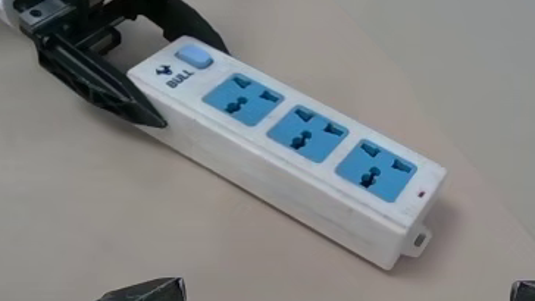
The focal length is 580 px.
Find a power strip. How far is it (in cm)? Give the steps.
Pixel: (359, 187)
Edges: (135, 68), (422, 223)
Span in the image = sqrt((422 - 135)^2 + (223 - 68)^2) = 326 px
Actual span: about 17.7 cm
Distance = focal length * actual span / span in the image = 580 * 17.7 / 326 = 31.5 cm
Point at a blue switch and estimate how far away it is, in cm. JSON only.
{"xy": [191, 55], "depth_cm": 33.2}
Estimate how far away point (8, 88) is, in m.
0.34
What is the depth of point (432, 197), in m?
0.30
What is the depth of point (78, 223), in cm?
29.0
